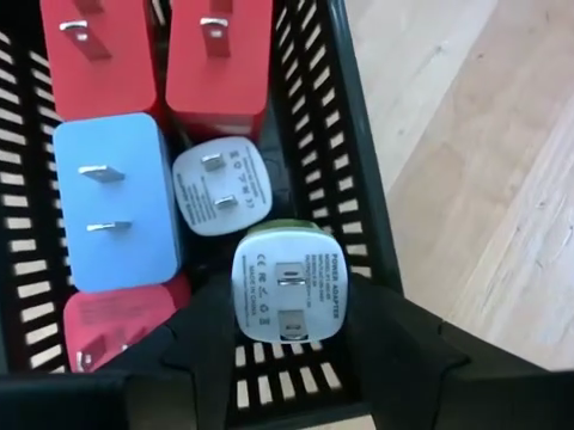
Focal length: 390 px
<question>How far does the red plug block located at 217,96 sit from the gripper fingertips?</question>
<answer>About 2.2 in straight-line.</answer>
<question>How far is the pale blue block located at 126,258 displaced sideways from the gripper fingers?</question>
<answer>Close to 1.7 in to the left.</answer>
<question>Is the basket located at 17,234 within a radius of 2 in around the gripper fingertips? True or false?</question>
<answer>False</answer>
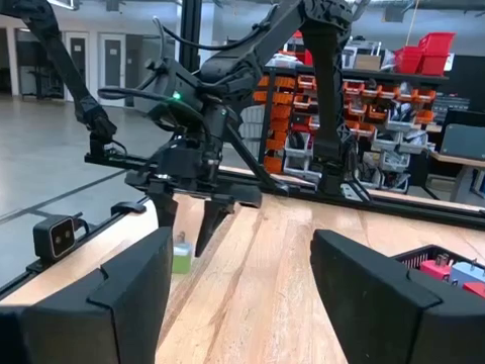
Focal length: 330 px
<question>How far does the pale blue block located at 466,273 sit from the gripper fingertips?</question>
<answer>About 16.1 in straight-line.</answer>
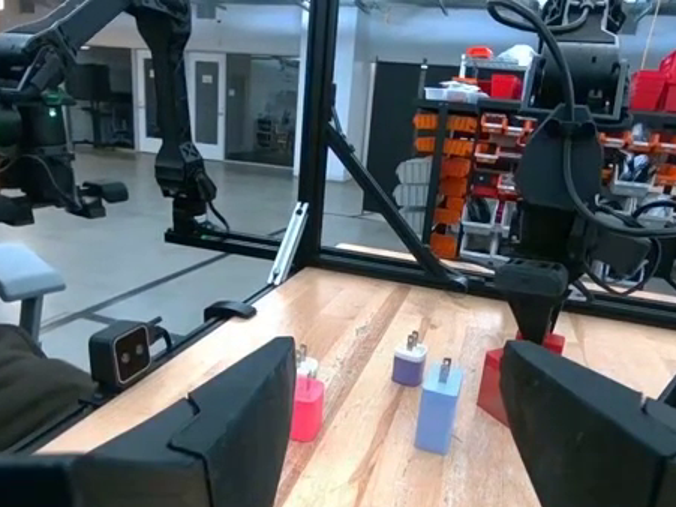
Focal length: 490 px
<question>How far does the pale blue block located at 441,392 sit from the gripper fingertips?</question>
<answer>About 11.1 in straight-line.</answer>
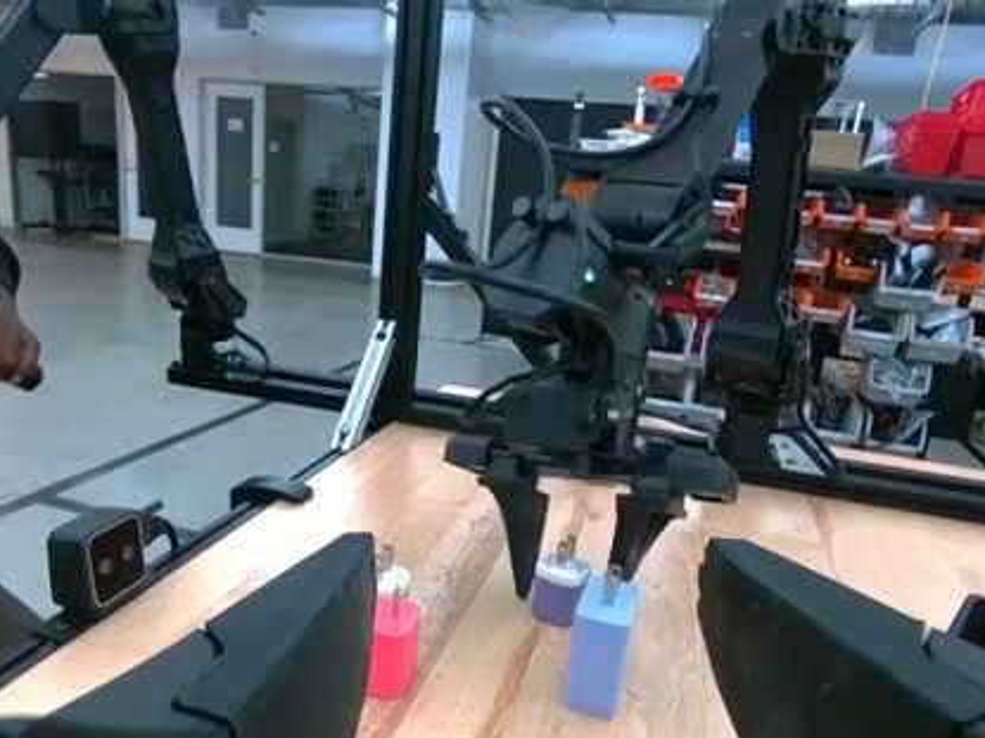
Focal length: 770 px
<question>How far does the pale blue block located at 606,620 sit from the gripper fingertips?</question>
<answer>About 11.1 in straight-line.</answer>
